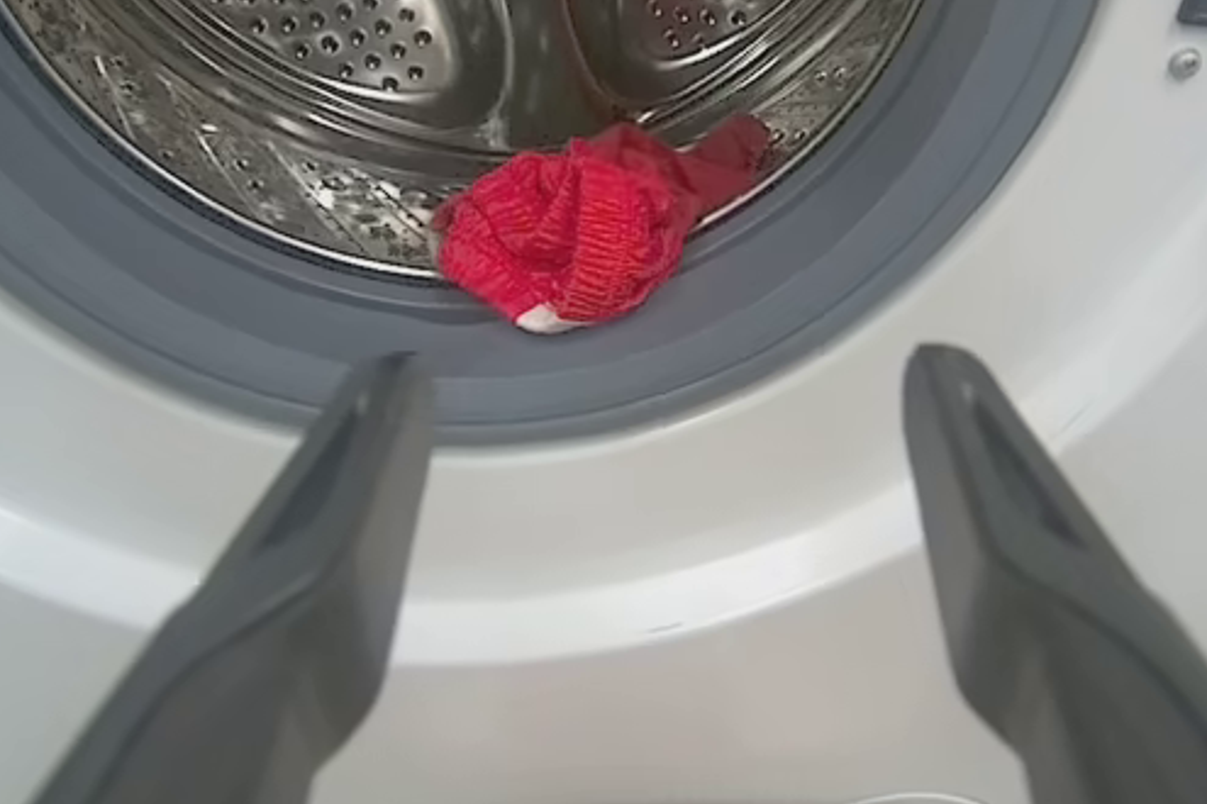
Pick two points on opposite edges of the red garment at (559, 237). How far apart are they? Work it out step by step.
True size: about 11.4 cm
Endpoints: (439, 274), (759, 178)
Size in pixels = sqrt((759 - 439)^2 + (274 - 178)^2) = 334 px
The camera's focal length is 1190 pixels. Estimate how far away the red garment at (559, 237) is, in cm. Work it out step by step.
Depth = focal length * true size / size in pixels = 1190 * 11.4 / 334 = 40.6 cm
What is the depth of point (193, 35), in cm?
66.9
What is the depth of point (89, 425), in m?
0.357
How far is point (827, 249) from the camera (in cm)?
35.6
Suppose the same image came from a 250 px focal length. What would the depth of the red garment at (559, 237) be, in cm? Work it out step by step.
Depth = focal length * true size / size in pixels = 250 * 11.4 / 334 = 8.5 cm
